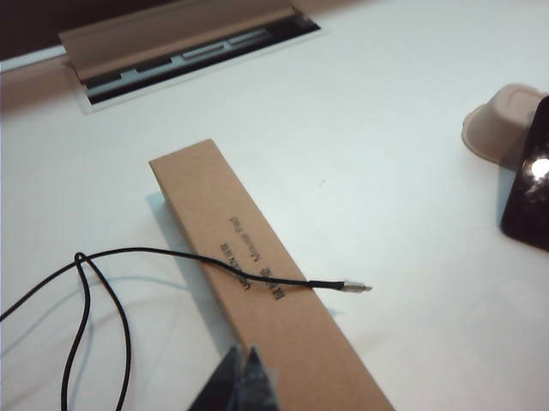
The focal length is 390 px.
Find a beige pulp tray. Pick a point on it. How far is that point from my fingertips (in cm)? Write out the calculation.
Where the fingertips would meet: pixel (243, 362), depth ~ 9.5 cm
Beige pulp tray: pixel (502, 128), depth ~ 45.5 cm
Ahead = object depth - fingertip depth = 45.5 - 9.5 = 36.0 cm
Right of the fingertips ~ 26.6 cm
Down from the fingertips ~ -12.8 cm
Distance = sqrt(ahead**2 + right**2 + down**2) = sqrt(36.0**2 + 26.6**2 + (-12.8)**2) = 46.6 cm
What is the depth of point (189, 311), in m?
0.360
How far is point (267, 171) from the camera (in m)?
0.462
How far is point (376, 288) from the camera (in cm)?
37.3
